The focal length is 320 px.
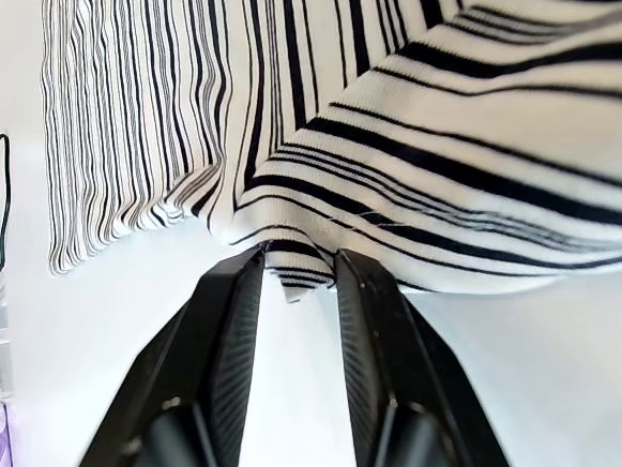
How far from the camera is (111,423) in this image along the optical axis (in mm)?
50

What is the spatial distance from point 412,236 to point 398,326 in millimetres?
31

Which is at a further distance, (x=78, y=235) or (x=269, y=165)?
(x=78, y=235)

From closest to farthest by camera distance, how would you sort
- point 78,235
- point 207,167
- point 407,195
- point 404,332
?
point 404,332
point 407,195
point 207,167
point 78,235

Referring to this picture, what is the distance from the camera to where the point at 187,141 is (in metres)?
0.157

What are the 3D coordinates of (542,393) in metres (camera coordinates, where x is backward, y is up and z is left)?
(-0.080, -0.040, -0.058)

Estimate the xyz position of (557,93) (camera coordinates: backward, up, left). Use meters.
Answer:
(-0.084, 0.036, -0.063)

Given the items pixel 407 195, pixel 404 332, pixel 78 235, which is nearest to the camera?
pixel 404 332

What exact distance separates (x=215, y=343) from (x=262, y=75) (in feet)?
0.330

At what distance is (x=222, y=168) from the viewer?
0.132 m

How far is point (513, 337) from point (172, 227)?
0.497 ft

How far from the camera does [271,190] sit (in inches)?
4.29

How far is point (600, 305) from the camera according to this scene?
0.246ft

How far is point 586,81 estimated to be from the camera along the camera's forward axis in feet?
0.269

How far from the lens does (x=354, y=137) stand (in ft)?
0.308

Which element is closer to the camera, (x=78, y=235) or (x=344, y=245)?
(x=344, y=245)

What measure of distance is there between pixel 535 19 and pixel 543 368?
0.295 ft

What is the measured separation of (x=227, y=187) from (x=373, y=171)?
0.198 feet

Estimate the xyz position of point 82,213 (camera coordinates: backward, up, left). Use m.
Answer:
(-0.238, 0.014, 0.167)

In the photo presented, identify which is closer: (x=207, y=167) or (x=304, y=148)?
(x=304, y=148)

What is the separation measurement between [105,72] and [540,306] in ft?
0.858

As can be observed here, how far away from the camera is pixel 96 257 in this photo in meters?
0.232

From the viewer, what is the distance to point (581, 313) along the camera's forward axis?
76mm
